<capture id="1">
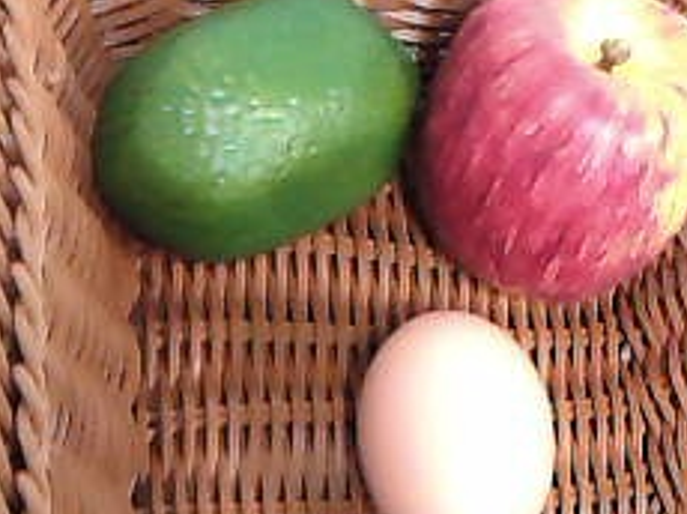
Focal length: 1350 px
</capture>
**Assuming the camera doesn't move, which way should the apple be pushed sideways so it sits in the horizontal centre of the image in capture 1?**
Left.

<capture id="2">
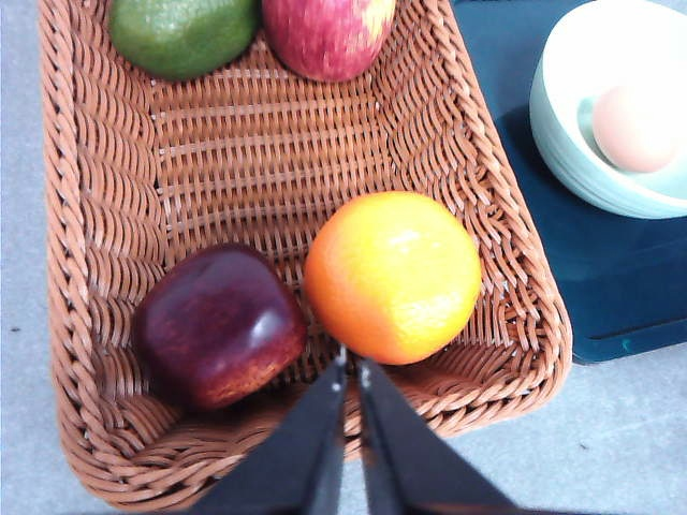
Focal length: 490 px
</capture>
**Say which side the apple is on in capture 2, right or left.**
Left.

